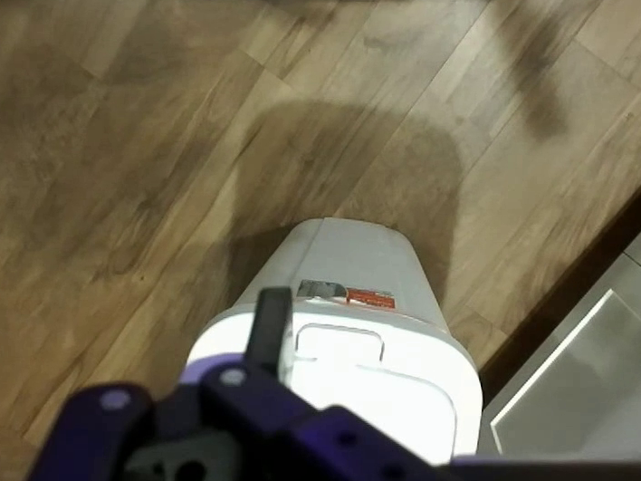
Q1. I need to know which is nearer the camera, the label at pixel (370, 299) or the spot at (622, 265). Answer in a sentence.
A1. The label at pixel (370, 299) is nearer the lens.

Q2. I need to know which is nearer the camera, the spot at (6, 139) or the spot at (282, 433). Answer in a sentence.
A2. The spot at (282, 433) is nearer the lens.

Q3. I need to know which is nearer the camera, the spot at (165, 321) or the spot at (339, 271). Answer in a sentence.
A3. The spot at (339, 271) is nearer the lens.

